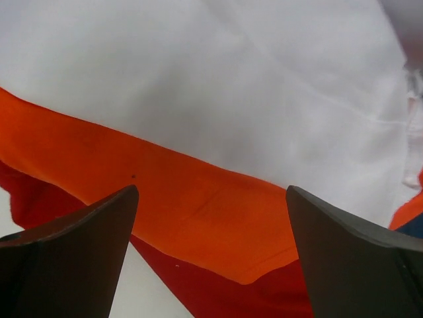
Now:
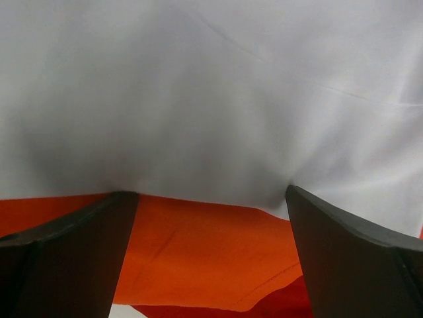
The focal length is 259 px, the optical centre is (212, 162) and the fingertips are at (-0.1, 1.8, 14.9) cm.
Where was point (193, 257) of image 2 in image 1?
[218, 222]
